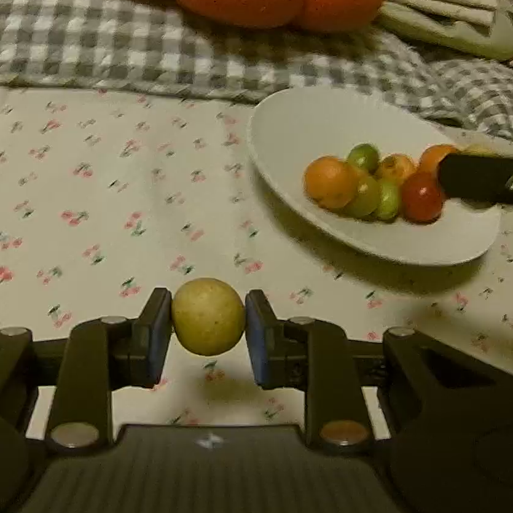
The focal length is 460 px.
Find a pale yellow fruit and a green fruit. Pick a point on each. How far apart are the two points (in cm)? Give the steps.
Pale yellow fruit: pixel (206, 310), depth ~ 13.8 cm
Green fruit: pixel (363, 204), depth ~ 30.6 cm
Gap across the image ~ 11.1 cm
Depth gap = 30.6 - 13.8 = 16.8 cm
Distance = sqrt(gap across the image**2 + depth gap**2) = sqrt(11.1**2 + 16.8**2) = 20.1 cm
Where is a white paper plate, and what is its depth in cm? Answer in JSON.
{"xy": [301, 124], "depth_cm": 36.9}
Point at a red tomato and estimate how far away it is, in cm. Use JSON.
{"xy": [421, 196], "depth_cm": 30.8}
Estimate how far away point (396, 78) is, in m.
0.46
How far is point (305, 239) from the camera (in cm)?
30.2
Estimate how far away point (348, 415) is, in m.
0.07
